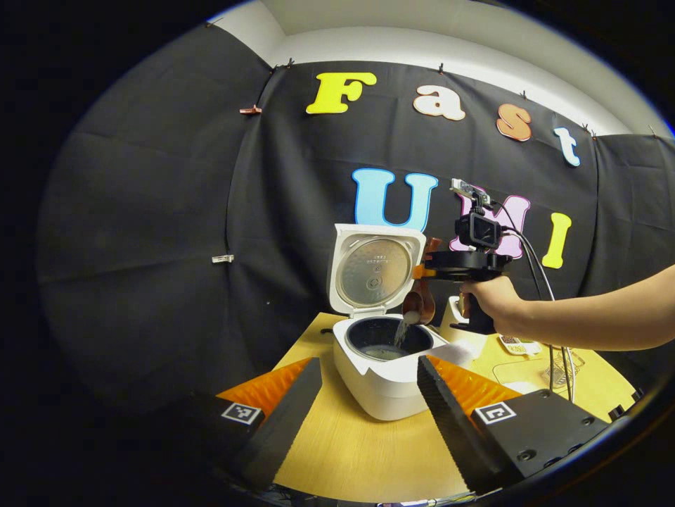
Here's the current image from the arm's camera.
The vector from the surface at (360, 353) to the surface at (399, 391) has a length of 127 millimetres.
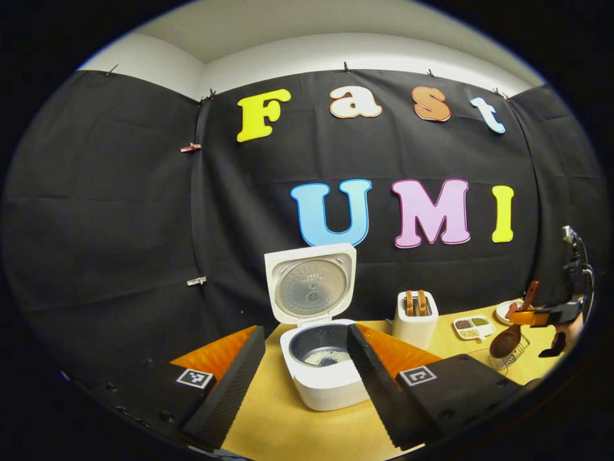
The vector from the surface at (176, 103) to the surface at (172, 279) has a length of 1049 millimetres.
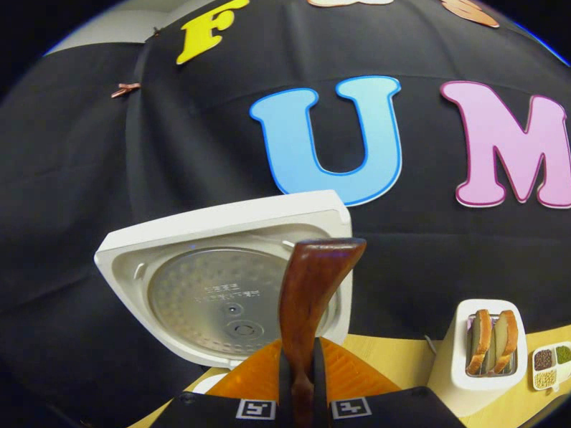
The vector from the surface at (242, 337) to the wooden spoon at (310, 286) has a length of 199 millimetres.
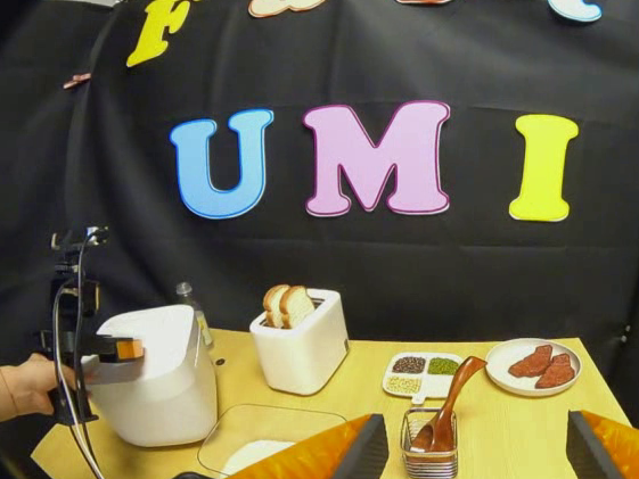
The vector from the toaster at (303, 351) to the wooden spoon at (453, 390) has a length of 298 millimetres.
